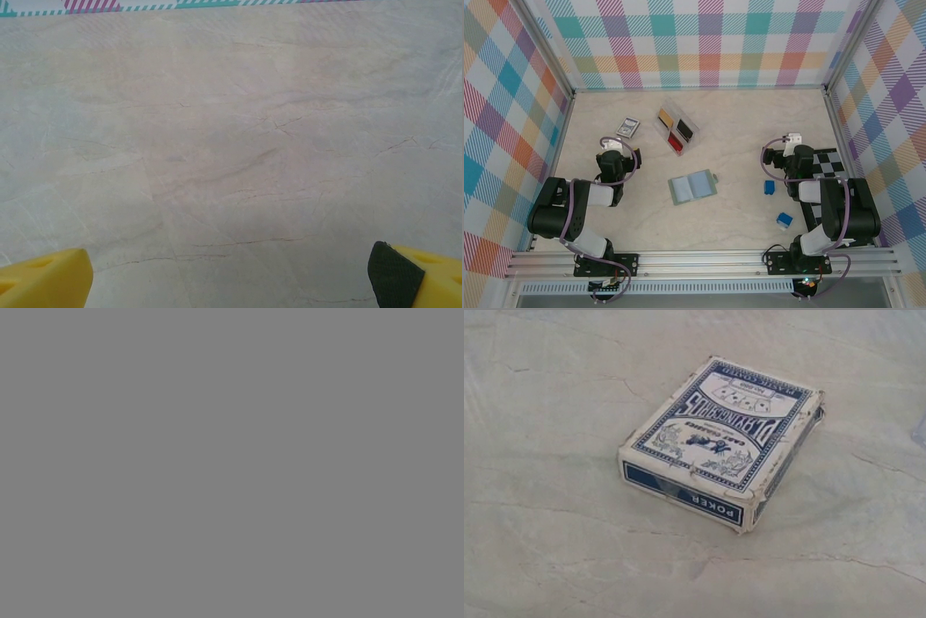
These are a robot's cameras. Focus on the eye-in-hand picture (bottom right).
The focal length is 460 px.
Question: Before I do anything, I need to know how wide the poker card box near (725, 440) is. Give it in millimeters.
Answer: I'd estimate 67 mm.

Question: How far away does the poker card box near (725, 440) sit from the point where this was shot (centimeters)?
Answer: I'd say 20.5 cm.

